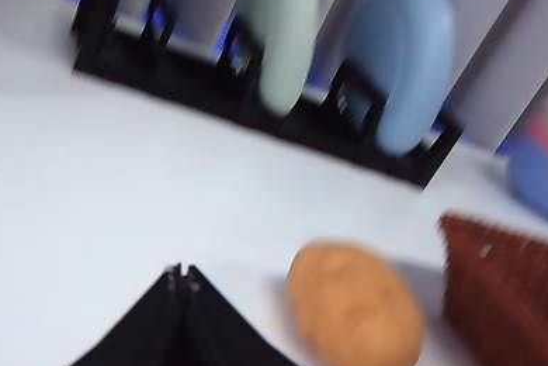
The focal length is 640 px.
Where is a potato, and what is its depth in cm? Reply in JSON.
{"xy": [356, 310], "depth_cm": 33.0}
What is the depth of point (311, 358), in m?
0.366
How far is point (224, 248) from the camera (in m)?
0.427
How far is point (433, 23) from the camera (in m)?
0.587
